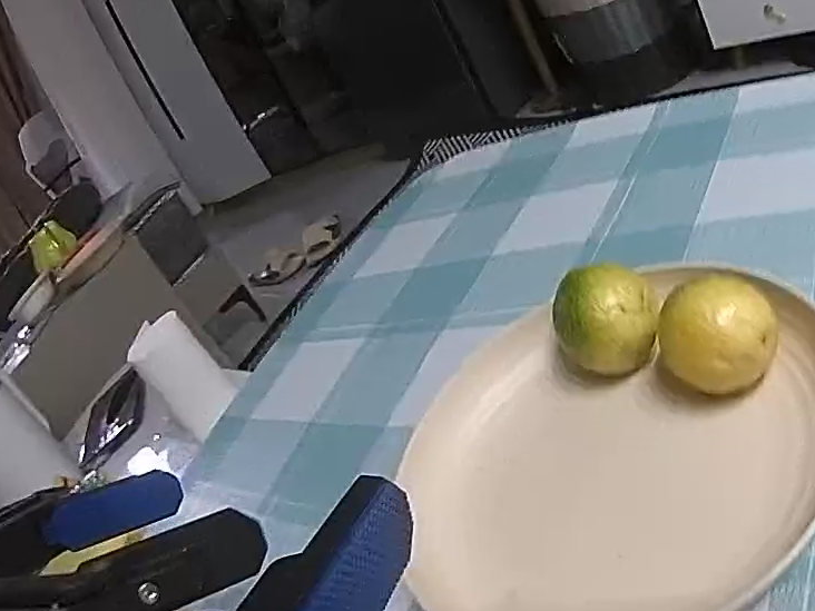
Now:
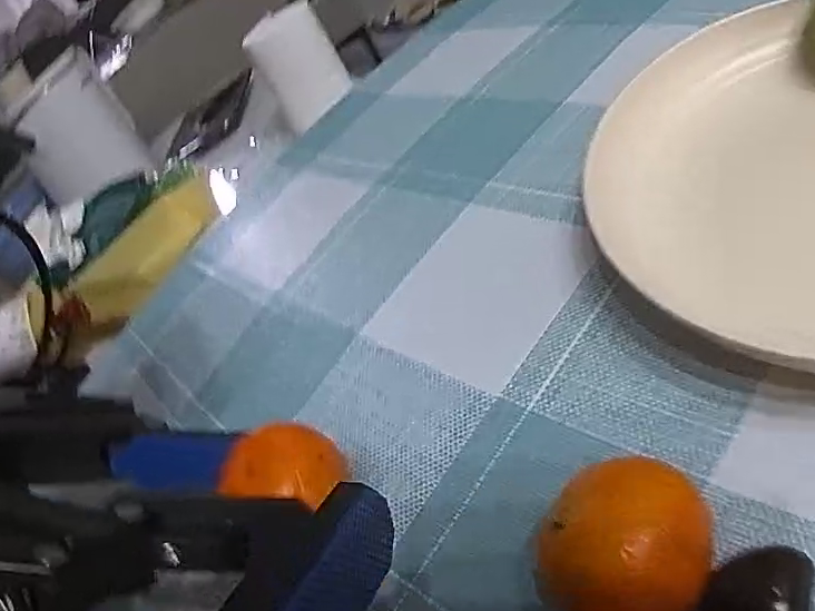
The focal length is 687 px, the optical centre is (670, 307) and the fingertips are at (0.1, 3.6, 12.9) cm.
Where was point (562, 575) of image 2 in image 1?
out of view
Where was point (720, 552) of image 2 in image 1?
out of view
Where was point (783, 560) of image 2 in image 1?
out of view
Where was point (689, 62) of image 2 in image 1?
[468, 389]
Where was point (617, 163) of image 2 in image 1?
[417, 502]
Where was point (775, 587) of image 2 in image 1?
out of view
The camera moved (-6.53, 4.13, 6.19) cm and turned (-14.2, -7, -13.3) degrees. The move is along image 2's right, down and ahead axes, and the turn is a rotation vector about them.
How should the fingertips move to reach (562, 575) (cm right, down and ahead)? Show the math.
In image 1: out of view, so can't triangulate
Estimated depth: about 13.7 cm
Right of the camera: about -2.3 cm
Down from the camera: about 5.7 cm
From the fingertips = (right, down, depth) - fingertips = (-2.3, 5.7, 13.7) - (0.1, 3.6, 12.9) = (-2.4, 2.1, 0.8) cm
Between the fingers? no
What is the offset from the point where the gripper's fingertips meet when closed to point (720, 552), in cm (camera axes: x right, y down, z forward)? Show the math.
In image 1: out of view, so can't triangulate
Estimated depth: about 16.1 cm
Right of the camera: about 1.2 cm
Down from the camera: about 6.0 cm
From the fingertips = (right, down, depth) - fingertips = (1.2, 6.0, 16.1) - (0.1, 3.6, 12.9) = (1.1, 2.4, 3.2) cm
Between the fingers? no
